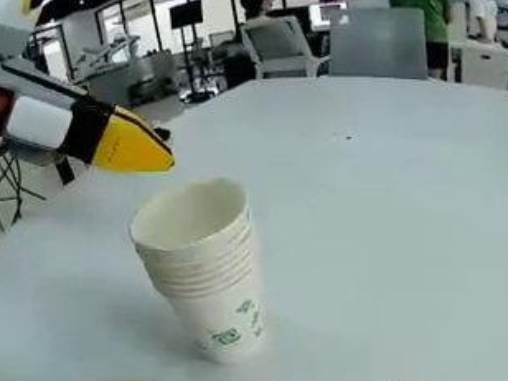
Determine the physical width of the cup at (218, 248).
A) 6.5 cm
B) 21.5 cm
C) 3.6 cm
D) 11.8 cm
=> A
what is distance of the cup at (218, 248) to the camera
A) 2.2 cm
B) 4.5 cm
C) 9.3 cm
D) 18.9 cm
=> D
